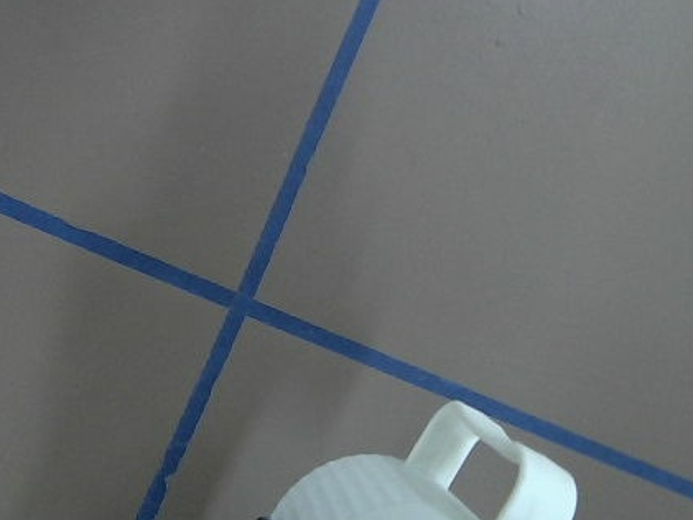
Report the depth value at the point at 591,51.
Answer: Estimated at 17.0 in.
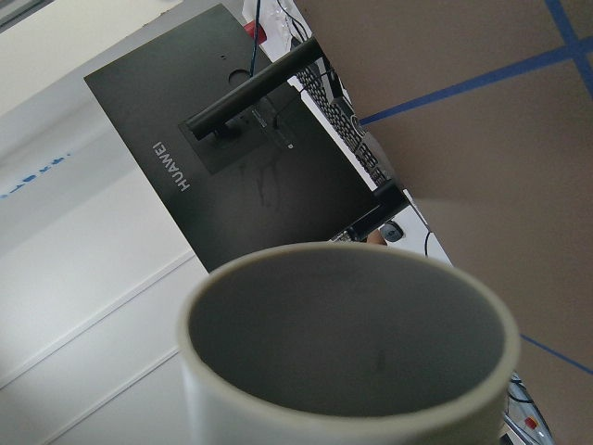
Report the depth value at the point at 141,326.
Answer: Estimated at 99.4 in.
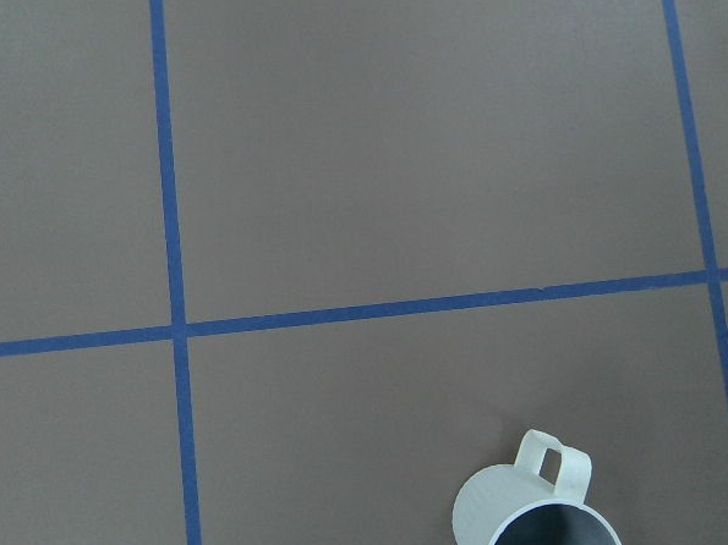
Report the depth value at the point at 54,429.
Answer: Estimated at 15.7 in.
